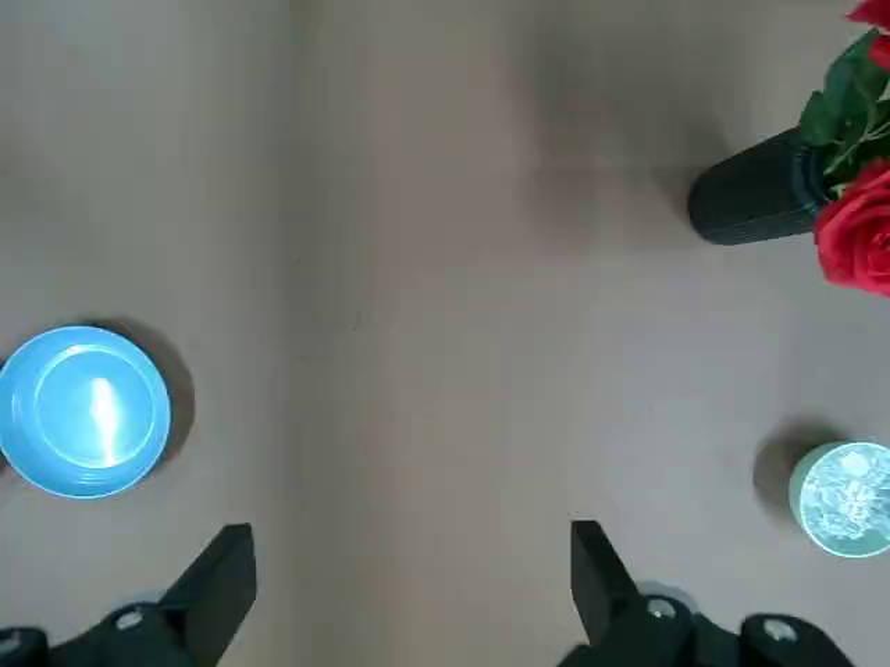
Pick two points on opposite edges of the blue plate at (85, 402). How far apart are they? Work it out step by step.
Real size ≈ 20.0 cm
Edges: (85, 327), (85, 498)
Size in the image = 498 − 327 = 171 px
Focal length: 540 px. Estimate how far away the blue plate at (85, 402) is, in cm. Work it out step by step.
Distance from the camera = focal length × real size / size in the image = 540 × 20.0 / 171 = 63.2 cm
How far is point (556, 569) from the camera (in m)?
0.657
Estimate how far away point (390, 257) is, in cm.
62.9
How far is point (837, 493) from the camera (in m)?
0.636
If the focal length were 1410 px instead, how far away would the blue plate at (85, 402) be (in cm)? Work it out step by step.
Distance from the camera = focal length × real size / size in the image = 1410 × 20.0 / 171 = 164.9 cm
